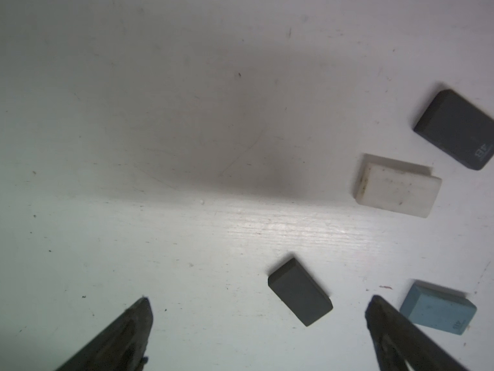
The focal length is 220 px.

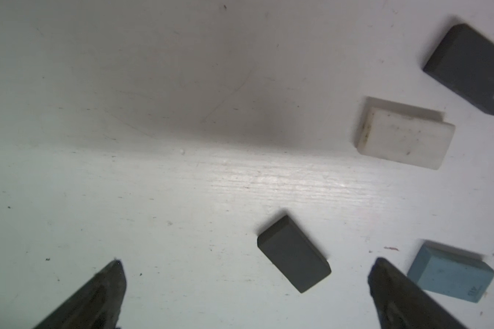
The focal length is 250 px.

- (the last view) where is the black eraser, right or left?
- right
